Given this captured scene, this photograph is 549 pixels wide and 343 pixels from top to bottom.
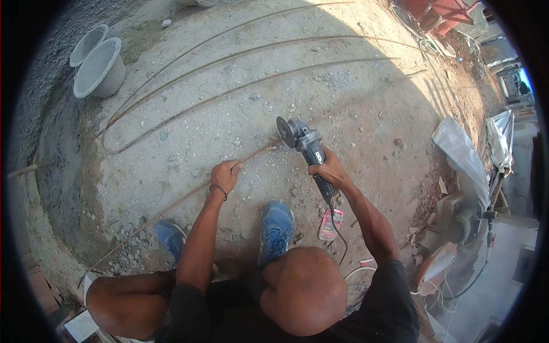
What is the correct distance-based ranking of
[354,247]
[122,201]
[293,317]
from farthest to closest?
1. [354,247]
2. [122,201]
3. [293,317]

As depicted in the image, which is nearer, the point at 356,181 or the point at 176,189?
the point at 176,189

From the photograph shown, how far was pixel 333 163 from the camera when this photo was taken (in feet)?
1.47

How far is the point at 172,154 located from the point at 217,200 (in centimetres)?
24.0

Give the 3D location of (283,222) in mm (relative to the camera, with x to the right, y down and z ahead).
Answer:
(20, 134, 503)

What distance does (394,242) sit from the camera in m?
0.32

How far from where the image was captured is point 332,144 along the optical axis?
609 mm

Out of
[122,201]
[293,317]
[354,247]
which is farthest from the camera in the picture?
[354,247]

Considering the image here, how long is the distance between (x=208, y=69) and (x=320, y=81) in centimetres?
41.9

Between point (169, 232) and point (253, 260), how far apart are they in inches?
12.67

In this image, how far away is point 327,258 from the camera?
195mm

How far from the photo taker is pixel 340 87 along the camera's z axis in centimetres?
60.1

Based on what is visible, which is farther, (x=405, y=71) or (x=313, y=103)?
(x=405, y=71)

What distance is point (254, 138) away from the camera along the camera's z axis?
565mm

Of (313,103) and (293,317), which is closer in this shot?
(293,317)

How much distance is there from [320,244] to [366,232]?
0.925 feet

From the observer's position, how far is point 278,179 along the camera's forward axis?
0.58 meters

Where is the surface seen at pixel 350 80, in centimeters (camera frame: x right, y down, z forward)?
(30.5, -39.7, 60.3)

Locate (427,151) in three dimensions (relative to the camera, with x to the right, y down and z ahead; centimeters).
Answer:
(80.8, -13.1, 68.2)

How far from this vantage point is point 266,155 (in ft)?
1.86

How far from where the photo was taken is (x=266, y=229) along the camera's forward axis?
501 millimetres

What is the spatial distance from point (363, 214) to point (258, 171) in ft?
1.12

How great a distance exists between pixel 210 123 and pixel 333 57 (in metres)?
0.56
